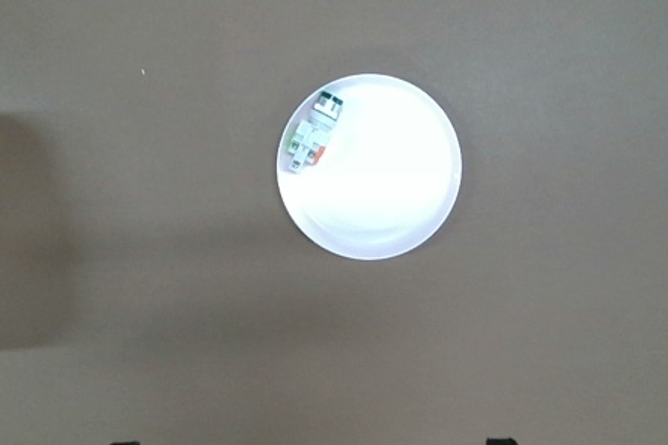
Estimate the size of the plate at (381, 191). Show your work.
True size ≈ 18.5 cm
Opposite edges: (369, 74), (369, 259)
Size in pixels = 259 - 74 = 185 px
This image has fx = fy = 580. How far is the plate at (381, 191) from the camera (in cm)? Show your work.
Depth = focal length · true size / size in pixels = 580 · 18.5 / 185 = 58.0 cm
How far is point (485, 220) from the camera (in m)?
0.600
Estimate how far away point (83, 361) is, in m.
0.646
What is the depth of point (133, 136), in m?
0.605
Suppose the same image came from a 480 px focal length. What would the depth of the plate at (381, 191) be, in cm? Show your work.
Depth = focal length · true size / size in pixels = 480 · 18.5 / 185 = 48.0 cm
